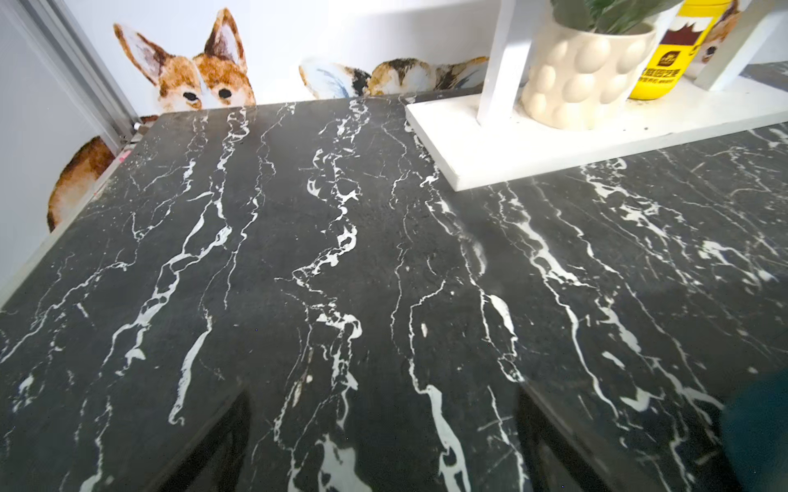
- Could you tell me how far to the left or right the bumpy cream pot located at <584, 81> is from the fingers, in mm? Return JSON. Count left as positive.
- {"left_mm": -190}
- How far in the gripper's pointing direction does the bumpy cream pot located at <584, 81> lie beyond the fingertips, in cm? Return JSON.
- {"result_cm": 23.7}
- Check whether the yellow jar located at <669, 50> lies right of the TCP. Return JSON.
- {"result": true}
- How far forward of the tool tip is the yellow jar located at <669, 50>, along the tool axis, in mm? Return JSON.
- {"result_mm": 291}
